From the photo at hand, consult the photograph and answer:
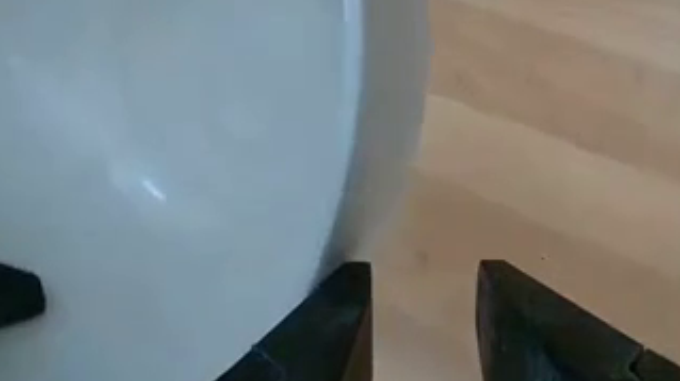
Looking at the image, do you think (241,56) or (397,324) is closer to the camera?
(241,56)

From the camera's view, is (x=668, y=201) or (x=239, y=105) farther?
(x=668, y=201)

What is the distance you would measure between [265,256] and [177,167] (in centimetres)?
3.6

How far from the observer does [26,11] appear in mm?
175

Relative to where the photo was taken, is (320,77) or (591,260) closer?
(320,77)

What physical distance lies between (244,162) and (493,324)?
3.69 inches

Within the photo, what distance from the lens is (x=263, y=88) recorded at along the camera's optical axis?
17.3cm

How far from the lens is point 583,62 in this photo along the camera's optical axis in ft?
0.984

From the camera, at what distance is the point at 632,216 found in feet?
1.040

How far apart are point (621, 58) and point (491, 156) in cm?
8.0

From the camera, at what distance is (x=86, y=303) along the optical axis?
0.173 metres

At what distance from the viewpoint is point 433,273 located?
393 mm

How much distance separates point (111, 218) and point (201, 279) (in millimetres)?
32

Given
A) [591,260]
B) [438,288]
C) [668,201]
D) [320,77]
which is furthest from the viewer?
[438,288]

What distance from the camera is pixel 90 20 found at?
0.178 meters

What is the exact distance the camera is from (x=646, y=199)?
31.0 centimetres

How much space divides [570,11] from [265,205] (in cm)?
18.9

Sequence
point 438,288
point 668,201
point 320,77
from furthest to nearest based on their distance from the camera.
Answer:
point 438,288 → point 668,201 → point 320,77

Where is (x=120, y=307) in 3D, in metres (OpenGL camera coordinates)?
(-0.053, -0.028, -0.172)

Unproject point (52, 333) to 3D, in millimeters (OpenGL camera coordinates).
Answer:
(-68, -34, -169)

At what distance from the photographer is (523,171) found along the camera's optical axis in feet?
1.106

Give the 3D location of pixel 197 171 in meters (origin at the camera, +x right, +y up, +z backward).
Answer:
(-0.036, 0.005, -0.180)

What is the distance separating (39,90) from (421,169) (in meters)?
0.223
